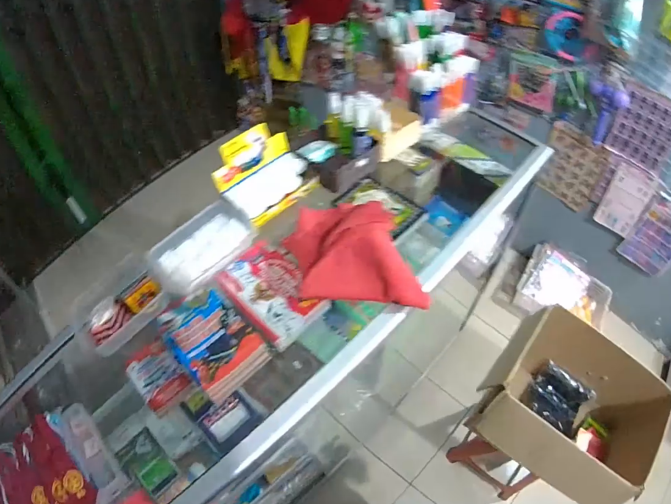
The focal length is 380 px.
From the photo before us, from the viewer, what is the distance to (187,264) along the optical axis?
57.3 cm

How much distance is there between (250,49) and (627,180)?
6.788ft

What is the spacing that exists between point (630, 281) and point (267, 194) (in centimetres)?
173.4

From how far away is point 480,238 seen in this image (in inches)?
75.31

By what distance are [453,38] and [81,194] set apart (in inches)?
92.00

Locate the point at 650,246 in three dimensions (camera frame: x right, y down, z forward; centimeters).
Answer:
(141.1, -6.5, 124.7)

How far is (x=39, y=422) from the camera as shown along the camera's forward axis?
528mm

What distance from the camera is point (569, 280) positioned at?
62.46 inches

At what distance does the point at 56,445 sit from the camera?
501 millimetres

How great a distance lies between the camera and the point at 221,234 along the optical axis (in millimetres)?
597

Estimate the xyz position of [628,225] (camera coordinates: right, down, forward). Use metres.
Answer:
(1.268, -0.148, 1.269)

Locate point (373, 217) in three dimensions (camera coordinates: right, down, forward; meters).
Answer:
(0.061, -0.056, 0.600)

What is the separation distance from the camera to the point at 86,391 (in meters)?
1.391

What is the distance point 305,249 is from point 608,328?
1652mm

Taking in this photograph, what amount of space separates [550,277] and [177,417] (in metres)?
1.682

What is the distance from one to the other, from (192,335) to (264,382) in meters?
0.284

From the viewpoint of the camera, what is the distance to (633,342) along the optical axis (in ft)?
4.644

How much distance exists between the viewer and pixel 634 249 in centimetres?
130.3
